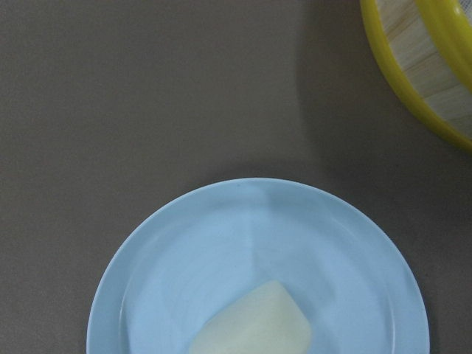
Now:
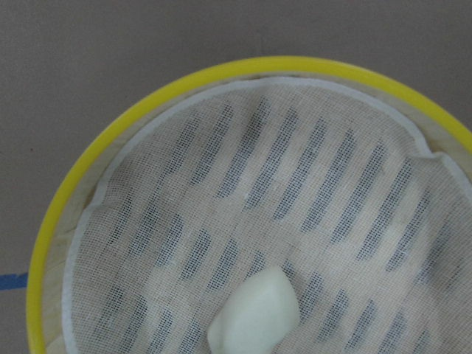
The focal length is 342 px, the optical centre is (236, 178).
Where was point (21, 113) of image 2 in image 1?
out of view
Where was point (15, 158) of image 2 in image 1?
out of view
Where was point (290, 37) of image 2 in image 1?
out of view
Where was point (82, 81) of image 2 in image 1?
out of view
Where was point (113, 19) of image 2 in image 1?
out of view
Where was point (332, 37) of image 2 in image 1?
out of view
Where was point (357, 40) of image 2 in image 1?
out of view
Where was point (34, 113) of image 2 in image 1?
out of view
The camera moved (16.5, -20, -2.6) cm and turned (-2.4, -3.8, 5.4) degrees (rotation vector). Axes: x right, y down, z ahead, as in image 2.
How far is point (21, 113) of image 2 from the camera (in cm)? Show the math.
Same point in image 1: out of view, so can't triangulate
Depth by eye ≈ 21.2 cm
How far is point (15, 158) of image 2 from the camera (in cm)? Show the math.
Same point in image 1: out of view, so can't triangulate
Depth by eye ≈ 21.5 cm
